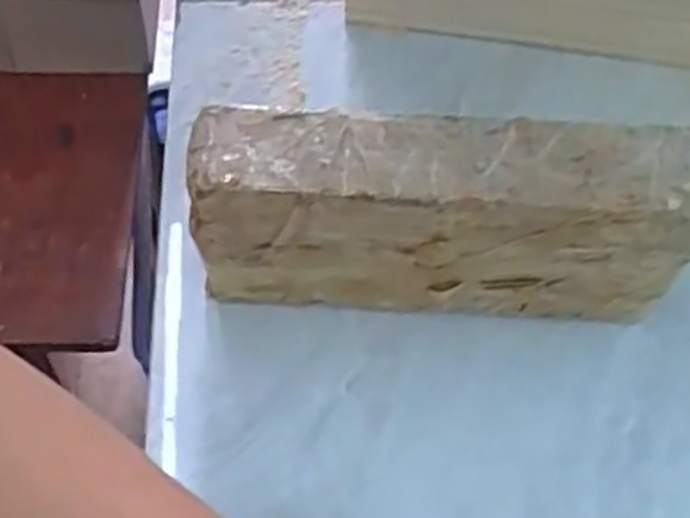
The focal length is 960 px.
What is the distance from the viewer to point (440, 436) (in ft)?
1.39

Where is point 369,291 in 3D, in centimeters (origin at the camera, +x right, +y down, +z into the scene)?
(1.1, 1.5, 43.5)

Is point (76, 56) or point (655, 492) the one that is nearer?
point (655, 492)

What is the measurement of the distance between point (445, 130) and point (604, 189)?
6.6 centimetres

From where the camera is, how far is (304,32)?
53.8 cm

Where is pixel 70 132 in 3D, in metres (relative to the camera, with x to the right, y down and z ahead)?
(-0.227, -0.105, 0.787)

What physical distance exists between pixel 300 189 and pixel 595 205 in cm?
11.3

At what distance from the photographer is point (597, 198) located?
37.0 cm

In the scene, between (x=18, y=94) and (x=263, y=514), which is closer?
(x=263, y=514)

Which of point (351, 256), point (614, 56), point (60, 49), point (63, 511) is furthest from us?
point (60, 49)

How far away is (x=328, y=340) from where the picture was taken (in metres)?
0.45

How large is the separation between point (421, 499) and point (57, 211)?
1.496 feet

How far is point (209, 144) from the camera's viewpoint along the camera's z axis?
0.37m

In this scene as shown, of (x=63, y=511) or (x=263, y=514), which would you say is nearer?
(x=63, y=511)

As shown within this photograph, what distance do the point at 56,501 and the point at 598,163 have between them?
9.25 inches

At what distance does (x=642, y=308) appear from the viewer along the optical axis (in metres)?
0.45

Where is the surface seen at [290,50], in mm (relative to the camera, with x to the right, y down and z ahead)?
(-31, -116, 533)

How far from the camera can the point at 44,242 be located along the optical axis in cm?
74.8

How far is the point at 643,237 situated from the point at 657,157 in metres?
0.03

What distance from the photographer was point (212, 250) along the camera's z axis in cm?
40.7

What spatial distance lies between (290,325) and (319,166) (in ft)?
0.34

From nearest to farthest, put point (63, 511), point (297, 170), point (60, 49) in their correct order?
point (63, 511) < point (297, 170) < point (60, 49)

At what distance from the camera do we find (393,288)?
16.98 inches
